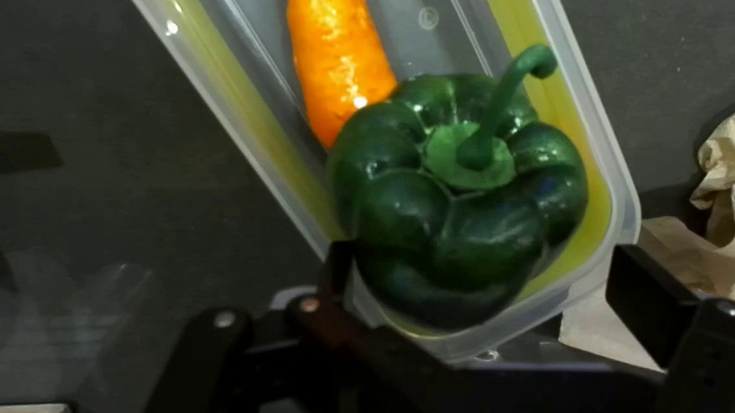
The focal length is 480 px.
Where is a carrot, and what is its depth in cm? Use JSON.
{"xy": [336, 48], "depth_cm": 17.7}
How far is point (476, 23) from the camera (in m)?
0.217
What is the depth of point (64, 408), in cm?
26.2
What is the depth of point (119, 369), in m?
0.264
